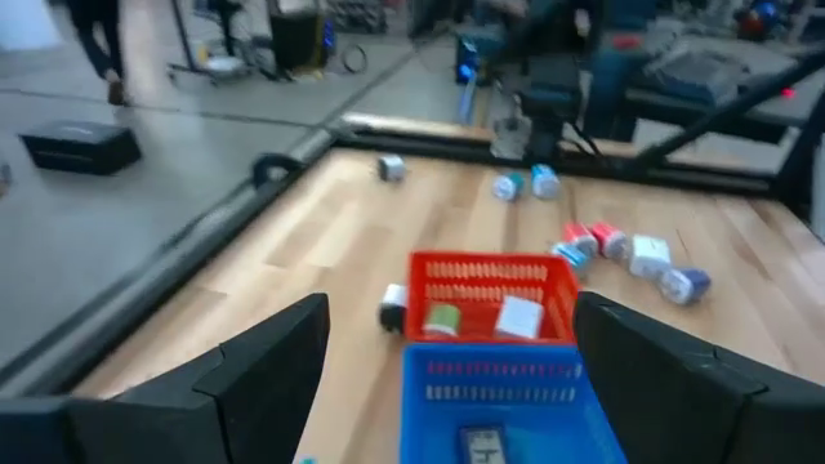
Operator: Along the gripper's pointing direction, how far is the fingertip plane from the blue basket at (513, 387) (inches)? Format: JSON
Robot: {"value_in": 6.6}
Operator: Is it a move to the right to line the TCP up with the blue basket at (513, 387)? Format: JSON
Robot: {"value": true}
